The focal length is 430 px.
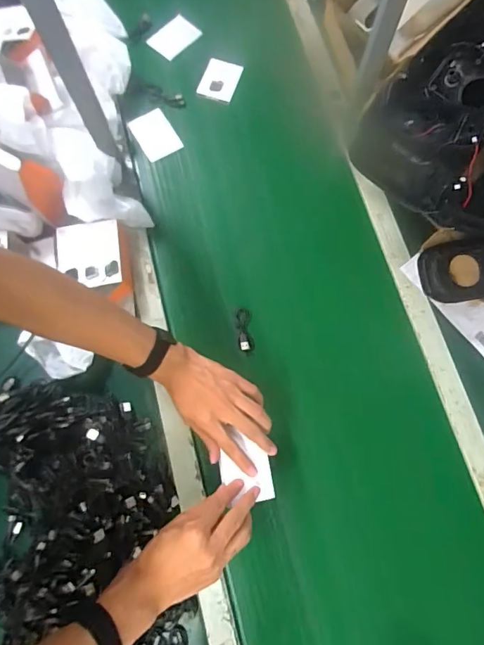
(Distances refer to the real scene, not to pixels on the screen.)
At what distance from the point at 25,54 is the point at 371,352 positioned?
0.758 m

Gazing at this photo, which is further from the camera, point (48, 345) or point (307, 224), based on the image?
point (307, 224)

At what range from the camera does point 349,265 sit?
777 mm

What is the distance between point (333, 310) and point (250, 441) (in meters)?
0.331

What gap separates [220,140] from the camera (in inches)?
31.46

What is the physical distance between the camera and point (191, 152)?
80.5cm

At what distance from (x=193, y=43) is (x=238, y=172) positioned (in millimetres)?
284

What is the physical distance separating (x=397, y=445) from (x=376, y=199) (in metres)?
0.439

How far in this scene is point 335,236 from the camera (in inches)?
30.58

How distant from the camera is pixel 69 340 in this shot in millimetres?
492

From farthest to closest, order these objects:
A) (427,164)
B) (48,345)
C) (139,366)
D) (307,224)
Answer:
1. (307,224)
2. (48,345)
3. (427,164)
4. (139,366)

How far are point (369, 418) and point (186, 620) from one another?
41.5 cm

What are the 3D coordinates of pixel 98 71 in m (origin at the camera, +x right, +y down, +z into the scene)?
(-0.243, -0.438, 0.712)

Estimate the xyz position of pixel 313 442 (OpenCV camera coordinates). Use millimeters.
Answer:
(135, 209, 814)

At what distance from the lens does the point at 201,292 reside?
2.593ft

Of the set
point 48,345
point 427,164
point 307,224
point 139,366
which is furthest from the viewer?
point 307,224

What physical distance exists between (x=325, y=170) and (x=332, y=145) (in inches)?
1.80

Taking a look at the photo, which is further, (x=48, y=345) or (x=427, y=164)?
(x=48, y=345)

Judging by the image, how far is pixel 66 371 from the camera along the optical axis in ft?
2.201

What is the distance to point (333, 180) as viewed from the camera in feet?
2.502

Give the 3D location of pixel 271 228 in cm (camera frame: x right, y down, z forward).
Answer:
(5.9, -18.9, 81.1)

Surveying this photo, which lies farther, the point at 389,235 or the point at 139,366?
the point at 389,235

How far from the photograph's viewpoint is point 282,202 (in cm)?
79.8
